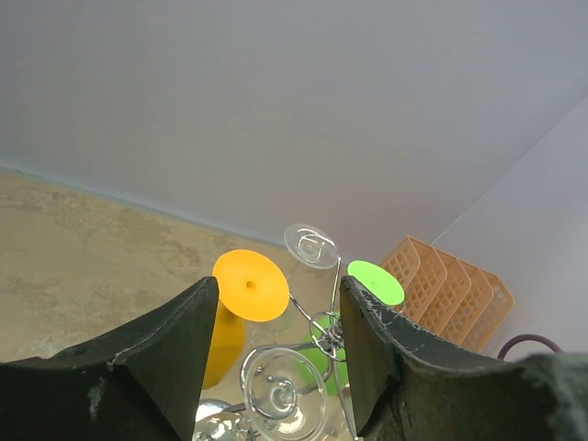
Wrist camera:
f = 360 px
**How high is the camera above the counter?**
21.9 inches.

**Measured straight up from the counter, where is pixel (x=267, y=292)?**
13.2 inches.

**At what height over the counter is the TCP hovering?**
18.1 inches.

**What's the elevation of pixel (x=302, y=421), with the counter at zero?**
13.1 inches.

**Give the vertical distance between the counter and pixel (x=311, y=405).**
13.3 inches.

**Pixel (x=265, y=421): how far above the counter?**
13.0 inches.

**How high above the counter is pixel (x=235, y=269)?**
13.2 inches.

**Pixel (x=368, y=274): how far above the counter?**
13.4 inches.

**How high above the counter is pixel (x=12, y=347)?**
0.0 inches.

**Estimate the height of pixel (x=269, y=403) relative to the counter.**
13.0 inches.

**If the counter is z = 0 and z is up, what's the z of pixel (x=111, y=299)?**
0.0 inches.

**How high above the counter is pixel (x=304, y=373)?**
13.4 inches.

